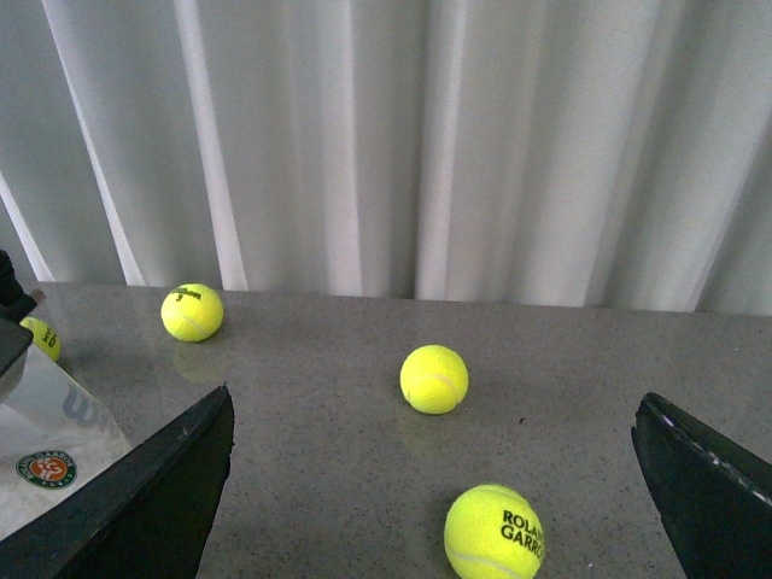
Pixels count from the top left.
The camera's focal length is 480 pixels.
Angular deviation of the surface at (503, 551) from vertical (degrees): 53 deg
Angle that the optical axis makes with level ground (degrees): 29 deg
